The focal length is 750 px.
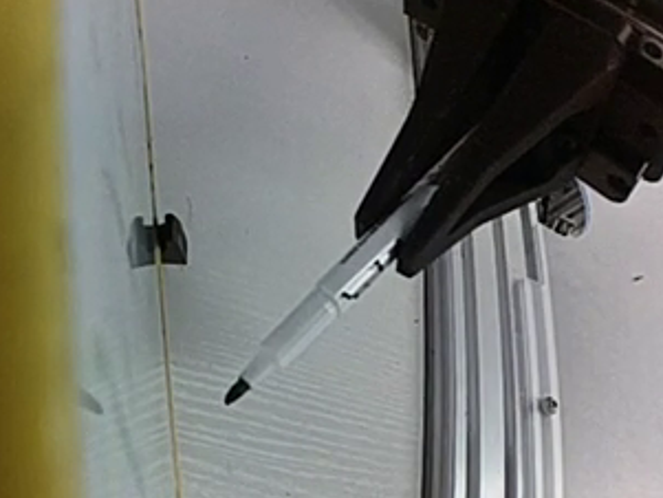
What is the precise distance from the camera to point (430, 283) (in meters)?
0.444

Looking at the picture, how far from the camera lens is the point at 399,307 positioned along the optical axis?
0.418 meters

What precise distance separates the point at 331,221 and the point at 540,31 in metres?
0.226

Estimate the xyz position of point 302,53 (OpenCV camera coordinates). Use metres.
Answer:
(-0.016, -0.124, 0.471)

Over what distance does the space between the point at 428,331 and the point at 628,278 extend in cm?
23.9

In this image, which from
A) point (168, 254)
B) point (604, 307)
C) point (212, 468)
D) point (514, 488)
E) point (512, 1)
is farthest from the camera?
point (604, 307)

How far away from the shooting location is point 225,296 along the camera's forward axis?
0.352m

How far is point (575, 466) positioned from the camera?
43.8cm

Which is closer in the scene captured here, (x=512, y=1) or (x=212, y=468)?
(x=512, y=1)

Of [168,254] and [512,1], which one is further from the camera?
[168,254]

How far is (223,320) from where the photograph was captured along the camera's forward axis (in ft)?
1.135

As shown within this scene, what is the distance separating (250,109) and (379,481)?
21.4 cm

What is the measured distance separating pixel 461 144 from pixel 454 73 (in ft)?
0.065

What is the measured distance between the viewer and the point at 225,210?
1.233 feet

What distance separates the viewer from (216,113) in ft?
1.323

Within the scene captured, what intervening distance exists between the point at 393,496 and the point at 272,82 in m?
0.245

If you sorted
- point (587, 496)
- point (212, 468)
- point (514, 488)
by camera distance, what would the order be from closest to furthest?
1. point (212, 468)
2. point (514, 488)
3. point (587, 496)

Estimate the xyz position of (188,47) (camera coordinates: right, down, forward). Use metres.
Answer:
(-0.080, -0.116, 0.415)

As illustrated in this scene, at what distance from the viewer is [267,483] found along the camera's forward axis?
0.321 meters

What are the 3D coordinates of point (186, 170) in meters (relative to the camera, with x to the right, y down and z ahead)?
(-0.073, -0.040, 0.373)

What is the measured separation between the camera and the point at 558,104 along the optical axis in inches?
7.48

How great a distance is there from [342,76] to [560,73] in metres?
0.305

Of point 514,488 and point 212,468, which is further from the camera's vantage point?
point 514,488
